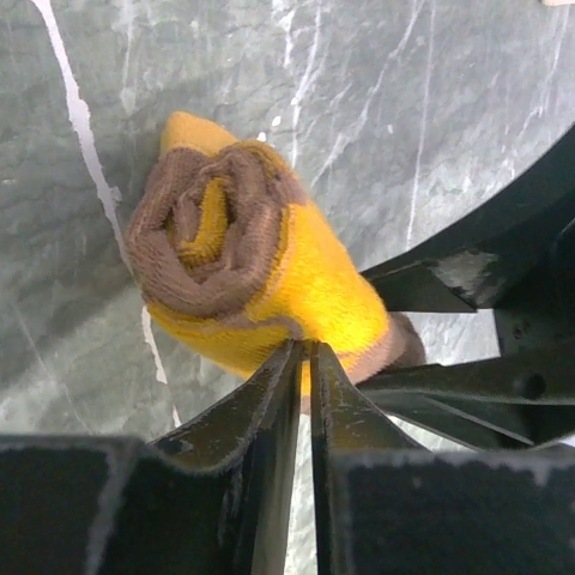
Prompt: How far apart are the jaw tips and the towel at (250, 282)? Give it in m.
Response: 0.031 m

